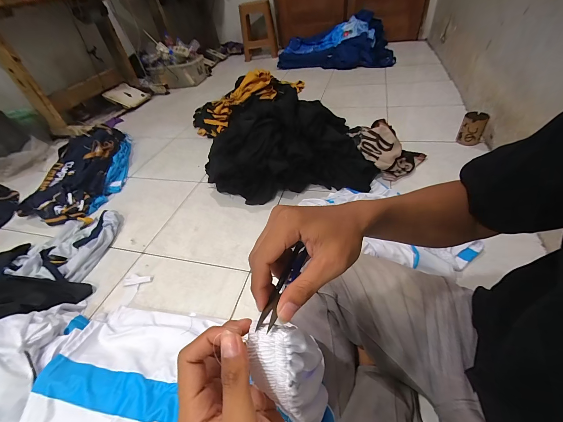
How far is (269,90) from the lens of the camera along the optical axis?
149.5 cm

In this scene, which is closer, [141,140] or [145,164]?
[145,164]

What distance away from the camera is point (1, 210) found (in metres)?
1.06

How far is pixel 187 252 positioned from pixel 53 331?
0.36 meters

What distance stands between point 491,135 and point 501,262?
56.2 centimetres

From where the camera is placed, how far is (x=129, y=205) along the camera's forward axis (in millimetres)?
1043

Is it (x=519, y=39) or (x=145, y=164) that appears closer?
(x=519, y=39)

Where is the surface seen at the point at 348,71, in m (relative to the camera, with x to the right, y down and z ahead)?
(0.472, -0.993, 1.772)

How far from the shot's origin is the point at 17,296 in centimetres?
64.9

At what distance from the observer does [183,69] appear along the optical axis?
200.2 cm

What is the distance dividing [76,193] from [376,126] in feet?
4.00

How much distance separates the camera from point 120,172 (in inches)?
47.26

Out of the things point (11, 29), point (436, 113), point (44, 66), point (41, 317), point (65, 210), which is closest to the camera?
point (41, 317)

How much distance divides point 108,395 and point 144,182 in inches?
34.85

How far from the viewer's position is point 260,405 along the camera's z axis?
21.2 cm

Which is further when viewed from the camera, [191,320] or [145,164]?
[145,164]

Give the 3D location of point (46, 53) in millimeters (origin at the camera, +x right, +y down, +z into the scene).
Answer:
(-1427, -956, 1518)

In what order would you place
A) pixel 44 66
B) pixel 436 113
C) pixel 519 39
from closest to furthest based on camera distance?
pixel 519 39 < pixel 436 113 < pixel 44 66

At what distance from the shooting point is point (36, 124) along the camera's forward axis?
1.48 m

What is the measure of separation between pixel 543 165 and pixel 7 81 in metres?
2.10

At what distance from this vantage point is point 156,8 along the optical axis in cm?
184.4

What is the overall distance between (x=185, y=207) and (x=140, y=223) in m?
0.17

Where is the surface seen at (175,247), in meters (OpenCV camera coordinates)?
(-0.362, 0.125, 0.853)
